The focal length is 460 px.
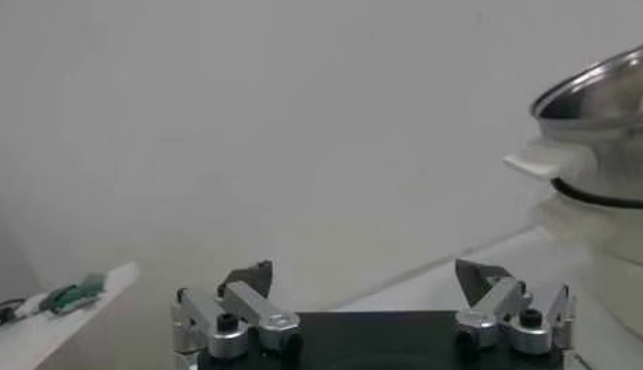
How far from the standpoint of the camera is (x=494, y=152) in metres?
0.67

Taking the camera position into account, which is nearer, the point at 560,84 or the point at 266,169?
the point at 560,84

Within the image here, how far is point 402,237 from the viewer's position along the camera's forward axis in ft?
2.32

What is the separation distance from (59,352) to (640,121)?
87.8 cm

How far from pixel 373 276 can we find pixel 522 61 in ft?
1.28

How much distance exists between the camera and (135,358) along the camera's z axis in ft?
2.56

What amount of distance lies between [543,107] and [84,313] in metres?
0.52

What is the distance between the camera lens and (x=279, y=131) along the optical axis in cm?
68.0

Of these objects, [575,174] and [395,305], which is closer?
[575,174]

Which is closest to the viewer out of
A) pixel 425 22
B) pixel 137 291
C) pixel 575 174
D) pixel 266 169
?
pixel 575 174

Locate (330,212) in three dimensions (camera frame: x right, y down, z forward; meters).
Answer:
(0.014, 0.041, 0.703)

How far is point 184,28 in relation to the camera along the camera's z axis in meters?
0.66

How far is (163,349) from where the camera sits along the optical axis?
2.545ft

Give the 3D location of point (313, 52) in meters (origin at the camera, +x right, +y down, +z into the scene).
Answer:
(-0.011, -0.192, 0.652)

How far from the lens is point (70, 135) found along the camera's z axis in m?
0.70

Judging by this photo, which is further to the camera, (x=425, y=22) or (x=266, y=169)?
(x=266, y=169)

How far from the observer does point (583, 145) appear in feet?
1.13

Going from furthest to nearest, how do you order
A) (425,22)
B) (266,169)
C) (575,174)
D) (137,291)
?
(137,291)
(266,169)
(425,22)
(575,174)

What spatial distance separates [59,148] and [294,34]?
15.62 inches

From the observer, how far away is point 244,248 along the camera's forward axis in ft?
2.38

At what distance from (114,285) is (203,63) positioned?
324 mm

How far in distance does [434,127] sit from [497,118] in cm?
9.3

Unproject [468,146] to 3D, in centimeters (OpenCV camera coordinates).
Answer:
(21.9, -5.7, 67.0)
